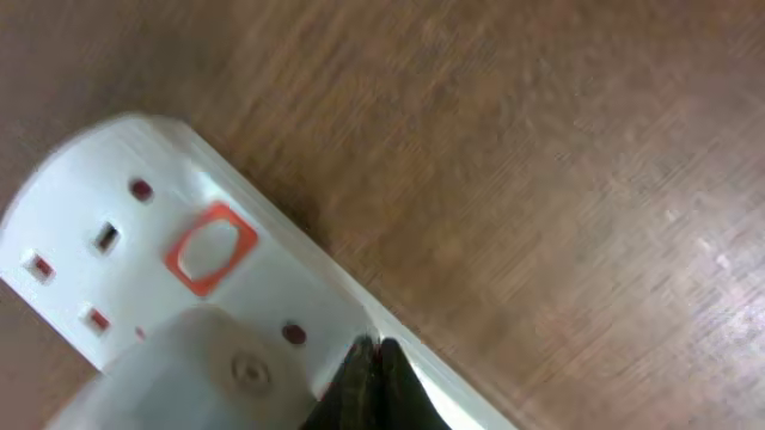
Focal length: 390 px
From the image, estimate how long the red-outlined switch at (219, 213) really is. 0.023 m, roughly.
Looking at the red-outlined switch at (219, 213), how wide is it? Just about 0.015 m.
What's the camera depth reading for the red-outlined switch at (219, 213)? Maybe 0.100 m.
